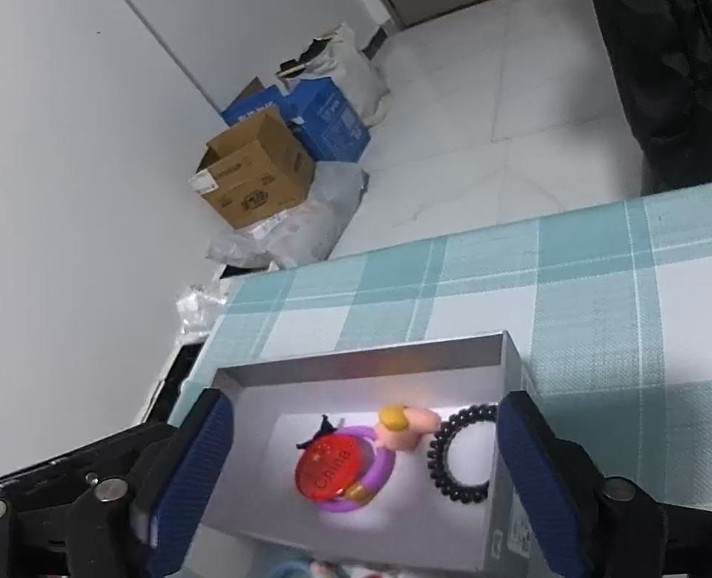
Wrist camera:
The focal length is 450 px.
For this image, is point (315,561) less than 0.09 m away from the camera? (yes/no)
No
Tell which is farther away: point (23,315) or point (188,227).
Point (188,227), it's more distant.
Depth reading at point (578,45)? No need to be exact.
1.22 m or so.
